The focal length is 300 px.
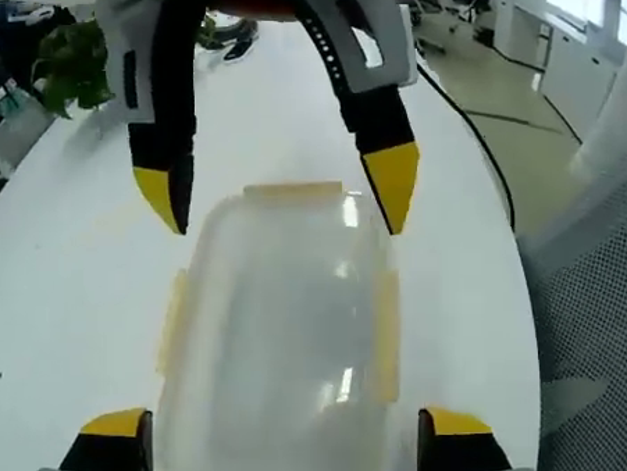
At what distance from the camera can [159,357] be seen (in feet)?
0.662

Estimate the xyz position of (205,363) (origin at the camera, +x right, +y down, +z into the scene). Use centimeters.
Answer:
(-8.2, 9.5, 19.7)

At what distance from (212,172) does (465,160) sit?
0.932 ft

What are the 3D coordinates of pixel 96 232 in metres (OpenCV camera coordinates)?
(-0.276, -0.013, 0.304)

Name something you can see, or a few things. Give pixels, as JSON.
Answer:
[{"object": "clear container", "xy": [278, 356]}, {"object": "white bench", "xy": [41, 311]}]

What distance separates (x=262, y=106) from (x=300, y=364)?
35.5 centimetres

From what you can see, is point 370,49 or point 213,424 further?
point 370,49

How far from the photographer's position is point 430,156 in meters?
0.296

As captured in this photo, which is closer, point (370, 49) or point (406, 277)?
point (406, 277)

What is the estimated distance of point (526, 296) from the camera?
194 mm

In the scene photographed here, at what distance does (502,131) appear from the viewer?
1.398 metres

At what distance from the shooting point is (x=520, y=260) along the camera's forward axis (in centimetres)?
21.9

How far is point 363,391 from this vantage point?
0.570ft

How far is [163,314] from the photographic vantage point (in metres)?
0.225

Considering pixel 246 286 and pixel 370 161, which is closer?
pixel 370 161

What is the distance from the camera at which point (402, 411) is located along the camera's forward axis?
6.36 inches

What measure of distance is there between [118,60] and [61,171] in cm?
58.6

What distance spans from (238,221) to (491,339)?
0.240m
